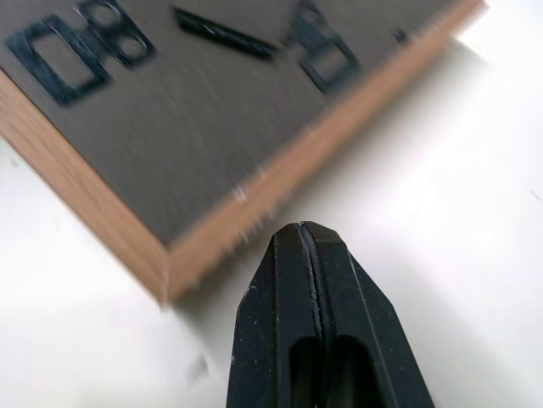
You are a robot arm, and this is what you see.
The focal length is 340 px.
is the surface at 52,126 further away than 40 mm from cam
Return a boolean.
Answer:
true
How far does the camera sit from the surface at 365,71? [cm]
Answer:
about 11.9 cm
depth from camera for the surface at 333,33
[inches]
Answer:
about 4.8 in
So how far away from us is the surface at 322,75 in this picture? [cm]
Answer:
about 11.5 cm
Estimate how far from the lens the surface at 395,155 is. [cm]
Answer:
about 13.5 cm
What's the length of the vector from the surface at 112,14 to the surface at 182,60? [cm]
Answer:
about 3.0 cm
